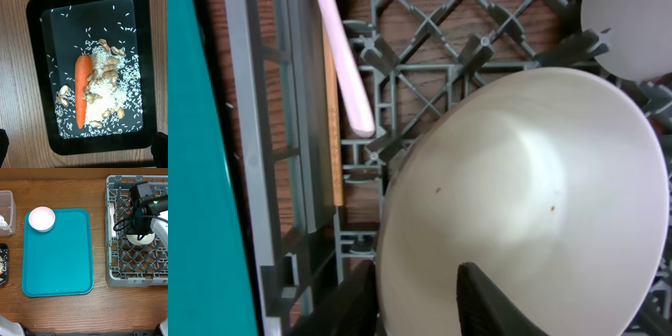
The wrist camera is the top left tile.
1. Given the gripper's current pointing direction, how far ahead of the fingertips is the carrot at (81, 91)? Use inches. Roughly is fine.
That'd be 6 in.
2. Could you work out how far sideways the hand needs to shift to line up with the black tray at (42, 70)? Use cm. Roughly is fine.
7 cm to the left.
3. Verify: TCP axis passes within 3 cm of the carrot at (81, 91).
No
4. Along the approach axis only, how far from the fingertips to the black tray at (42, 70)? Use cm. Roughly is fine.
20 cm or so.
